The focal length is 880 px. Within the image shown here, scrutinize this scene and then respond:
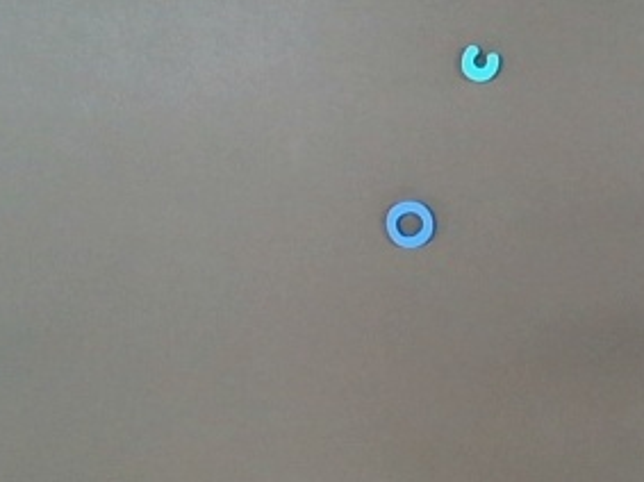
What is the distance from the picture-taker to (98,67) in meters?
0.63

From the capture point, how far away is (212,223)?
2.096 feet

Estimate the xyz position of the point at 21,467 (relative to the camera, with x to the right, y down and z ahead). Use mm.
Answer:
(-220, 168, 693)

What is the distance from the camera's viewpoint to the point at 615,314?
60.1 cm

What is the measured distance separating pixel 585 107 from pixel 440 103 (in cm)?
9.9

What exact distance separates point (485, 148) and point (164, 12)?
0.775ft

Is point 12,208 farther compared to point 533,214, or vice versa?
point 12,208

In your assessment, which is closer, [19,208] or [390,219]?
[390,219]

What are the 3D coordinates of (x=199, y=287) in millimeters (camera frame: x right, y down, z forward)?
(-85, 33, 648)

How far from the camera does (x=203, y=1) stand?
614 mm

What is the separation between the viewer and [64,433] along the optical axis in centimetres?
68.4

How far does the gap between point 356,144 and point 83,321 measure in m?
0.24

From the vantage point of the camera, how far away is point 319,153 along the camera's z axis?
2.028ft

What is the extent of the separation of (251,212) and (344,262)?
0.07 meters

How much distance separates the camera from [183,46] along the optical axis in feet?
2.04

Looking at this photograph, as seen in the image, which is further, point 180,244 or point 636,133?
point 180,244

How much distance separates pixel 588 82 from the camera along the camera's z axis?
0.58 meters

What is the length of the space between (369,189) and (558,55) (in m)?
0.16

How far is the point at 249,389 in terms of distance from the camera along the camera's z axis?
2.149ft

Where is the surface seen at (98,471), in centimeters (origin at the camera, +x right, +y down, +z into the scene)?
(-16.3, 17.1, 68.4)

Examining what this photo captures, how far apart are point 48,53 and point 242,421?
0.955ft
